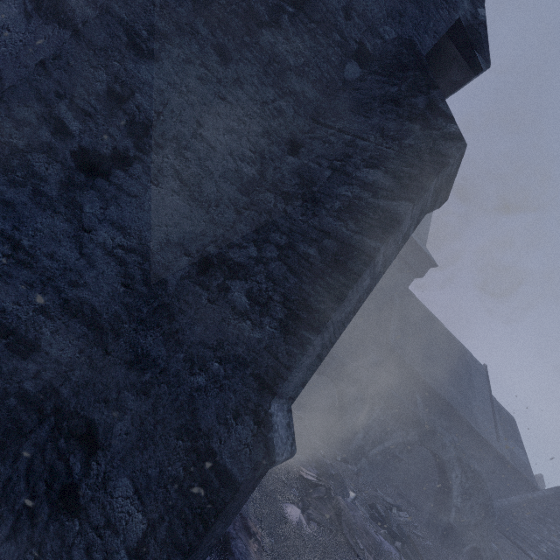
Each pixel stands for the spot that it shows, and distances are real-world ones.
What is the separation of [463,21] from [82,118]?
4.52 meters

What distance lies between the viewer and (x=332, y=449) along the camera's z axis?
13047 mm

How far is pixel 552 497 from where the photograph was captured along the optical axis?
1992cm

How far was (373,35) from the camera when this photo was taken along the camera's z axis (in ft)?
10.4

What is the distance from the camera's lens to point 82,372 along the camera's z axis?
94.6 inches

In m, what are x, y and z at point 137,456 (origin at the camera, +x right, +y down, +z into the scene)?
(-1.02, 1.26, 2.00)

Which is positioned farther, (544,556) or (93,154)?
(544,556)

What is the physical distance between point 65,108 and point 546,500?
31.8 meters

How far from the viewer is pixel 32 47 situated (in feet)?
7.32

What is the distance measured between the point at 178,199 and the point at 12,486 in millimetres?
2644

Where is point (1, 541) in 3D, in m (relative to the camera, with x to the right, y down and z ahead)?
(-2.00, 1.87, 2.01)

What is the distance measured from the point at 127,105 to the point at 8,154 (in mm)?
1045

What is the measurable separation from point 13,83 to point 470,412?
27726mm

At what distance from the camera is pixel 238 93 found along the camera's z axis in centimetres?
279

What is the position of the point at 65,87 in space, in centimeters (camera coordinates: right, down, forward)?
(-186, -166, 242)

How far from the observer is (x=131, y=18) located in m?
2.54

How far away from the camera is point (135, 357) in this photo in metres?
2.33

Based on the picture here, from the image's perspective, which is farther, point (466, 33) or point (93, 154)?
point (466, 33)

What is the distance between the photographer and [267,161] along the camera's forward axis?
287cm

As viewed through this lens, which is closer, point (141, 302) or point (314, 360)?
point (314, 360)

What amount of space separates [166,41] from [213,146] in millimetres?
1024

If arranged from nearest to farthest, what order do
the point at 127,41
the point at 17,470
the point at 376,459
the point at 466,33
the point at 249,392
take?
1. the point at 249,392
2. the point at 17,470
3. the point at 127,41
4. the point at 466,33
5. the point at 376,459

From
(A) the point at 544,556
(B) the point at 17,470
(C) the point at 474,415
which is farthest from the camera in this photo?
(C) the point at 474,415
